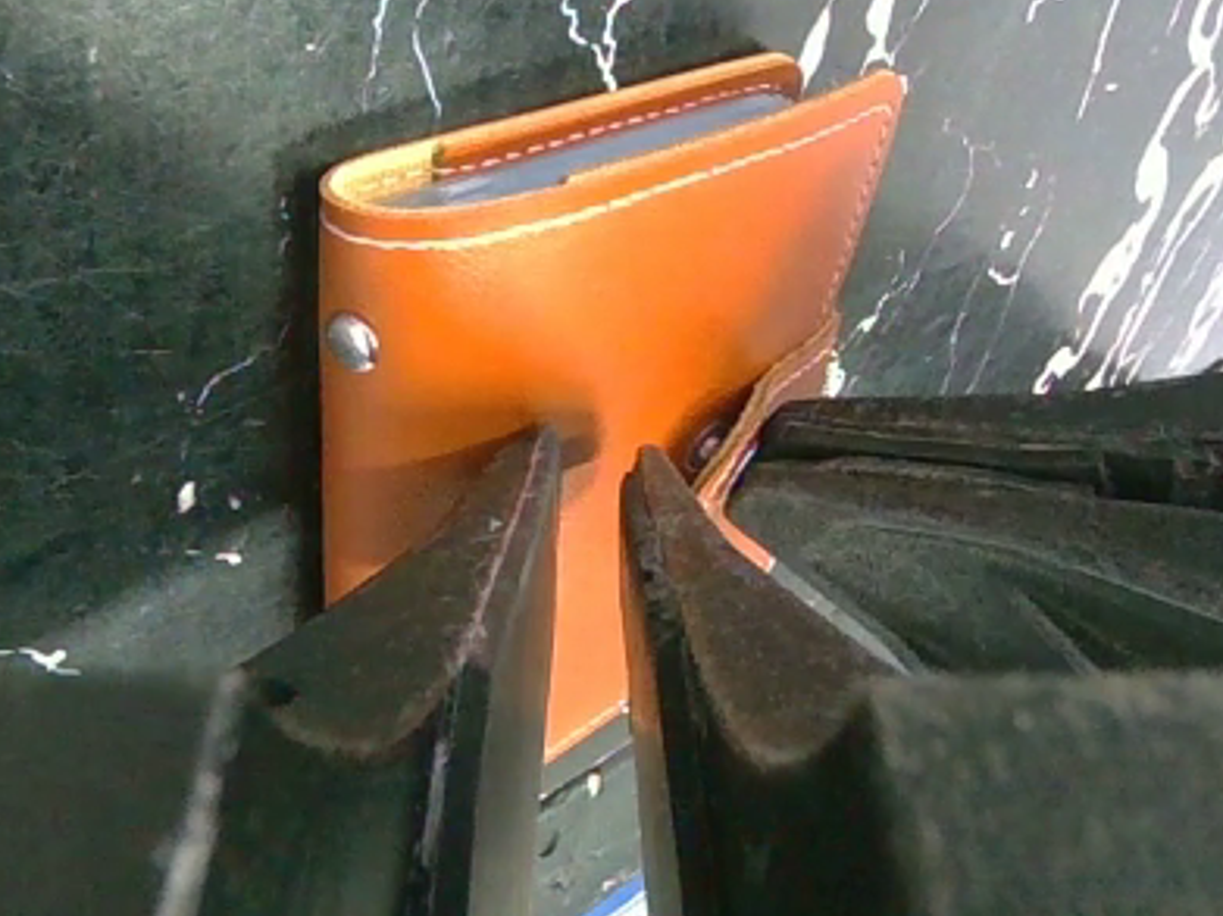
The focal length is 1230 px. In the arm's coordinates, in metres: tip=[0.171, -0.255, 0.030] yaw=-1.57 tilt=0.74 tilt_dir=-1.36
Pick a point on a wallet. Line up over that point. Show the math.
Wallet: at (608, 270)
Going straight down, the gripper lands at: (572, 456)
Gap right in the image ≈ 0.006 m
Gap up in the image ≈ 0.027 m
Image right, in the arm's axes = (cos(yaw), sin(yaw)) = (cos(-1.57), sin(-1.57)) = (0.001, -1.000)
Image up, in the arm's axes = (-sin(yaw), cos(yaw)) = (1.000, 0.001)
Move = gap right × image right + gap up × image up = 0.006 × (0.001, -1.000) + 0.027 × (1.000, 0.001) = (0.027, -0.006) m
Target = tip + move = (0.171, -0.255) + (0.027, -0.006) = (0.198, -0.261) m
Length of the move = √(0.027² + (-0.006)²) = 0.028 m
Lined up before moving (within 0.02 m)? 0.028 ≥ 0.02, so no
